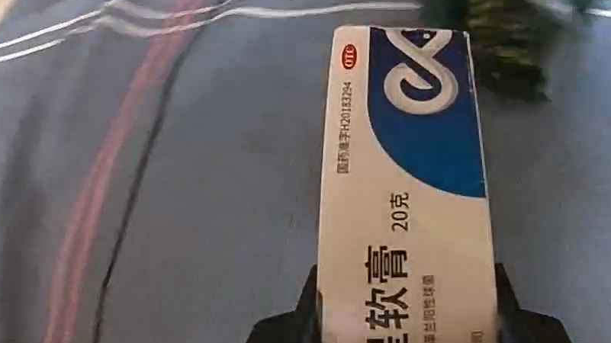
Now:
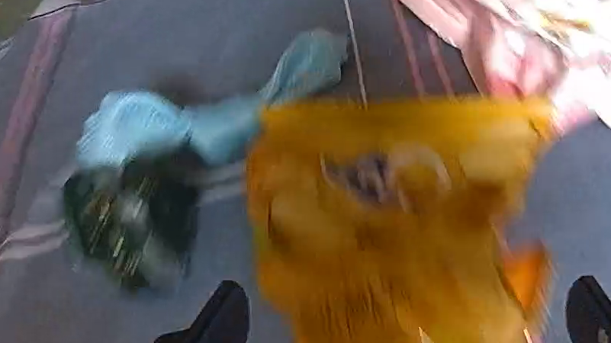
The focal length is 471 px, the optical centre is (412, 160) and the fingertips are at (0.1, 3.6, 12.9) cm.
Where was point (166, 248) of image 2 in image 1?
[566, 52]
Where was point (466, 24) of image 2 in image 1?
out of view
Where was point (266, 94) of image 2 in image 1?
out of view
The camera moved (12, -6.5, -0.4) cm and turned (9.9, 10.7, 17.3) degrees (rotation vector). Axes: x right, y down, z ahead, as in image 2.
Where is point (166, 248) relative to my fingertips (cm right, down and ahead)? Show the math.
In image 1: (566, 52)
Lens distortion: too large to triangulate
Depth by eye ≈ 18.3 cm
Right of the camera ≈ -10.7 cm
Down from the camera ≈ 3.8 cm
From the fingertips = (right, down, depth) - fingertips = (-10.7, 3.8, 18.3) - (0.1, 3.6, 12.9) = (-10.8, 0.2, 5.4) cm
Between the fingers? no
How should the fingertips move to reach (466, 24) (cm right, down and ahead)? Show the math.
In image 1: out of view, so can't triangulate
Depth by eye ≈ 23.0 cm
Right of the camera ≈ 2.7 cm
Down from the camera ≈ -6.9 cm
From the fingertips = (right, down, depth) - fingertips = (2.7, -6.9, 23.0) - (0.1, 3.6, 12.9) = (2.6, -10.5, 10.1) cm
Between the fingers? no
